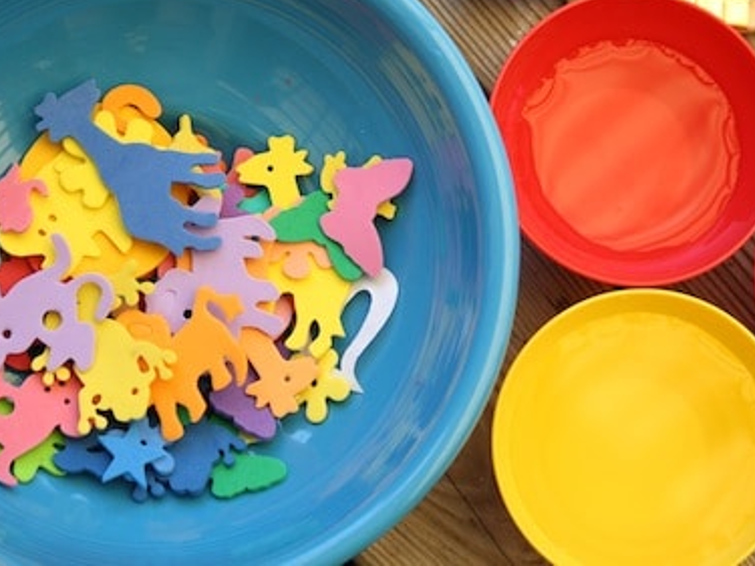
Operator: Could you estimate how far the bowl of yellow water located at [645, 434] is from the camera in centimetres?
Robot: about 68.0 centimetres
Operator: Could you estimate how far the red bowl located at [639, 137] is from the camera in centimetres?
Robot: about 69.4 centimetres
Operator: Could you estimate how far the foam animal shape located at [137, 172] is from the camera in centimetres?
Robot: about 63.3 centimetres
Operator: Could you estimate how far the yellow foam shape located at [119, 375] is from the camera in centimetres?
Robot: about 62.1 centimetres
